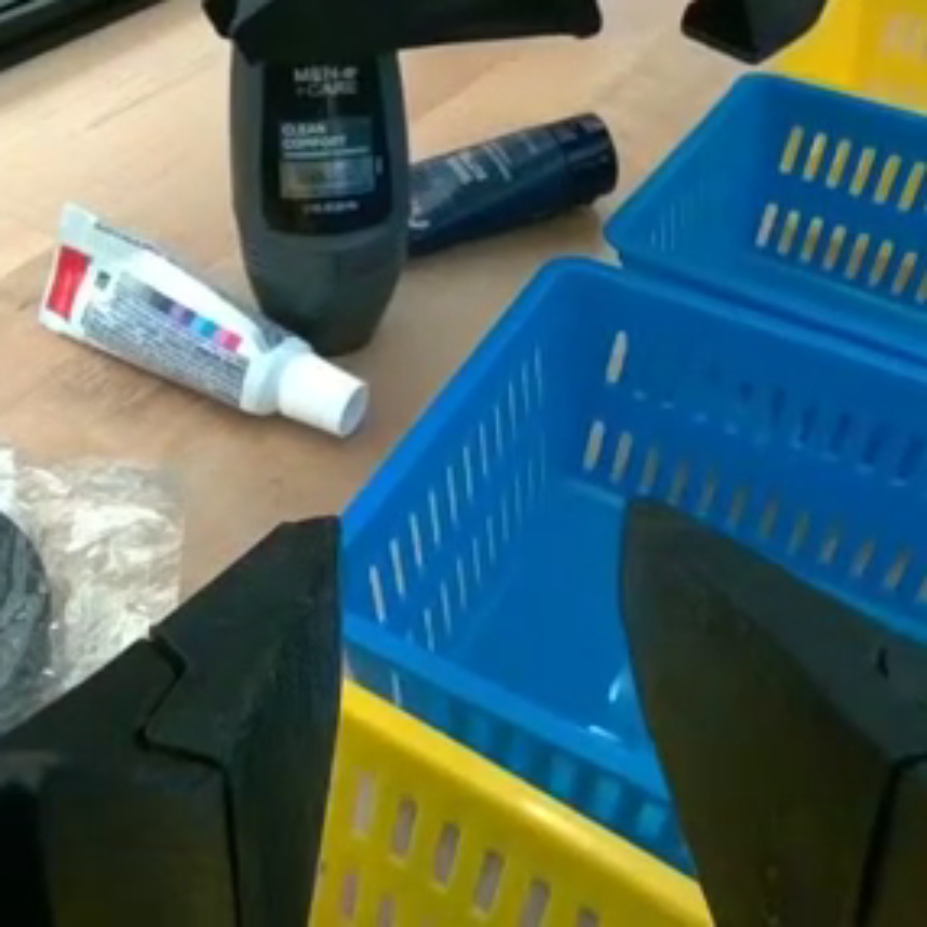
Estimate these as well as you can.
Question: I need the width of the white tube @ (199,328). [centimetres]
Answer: 3 cm.

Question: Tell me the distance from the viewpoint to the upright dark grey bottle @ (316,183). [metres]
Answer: 0.26 m.

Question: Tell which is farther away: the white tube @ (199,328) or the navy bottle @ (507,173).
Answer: The navy bottle.

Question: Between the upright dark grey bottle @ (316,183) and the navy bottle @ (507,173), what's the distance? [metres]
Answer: 0.09 m.

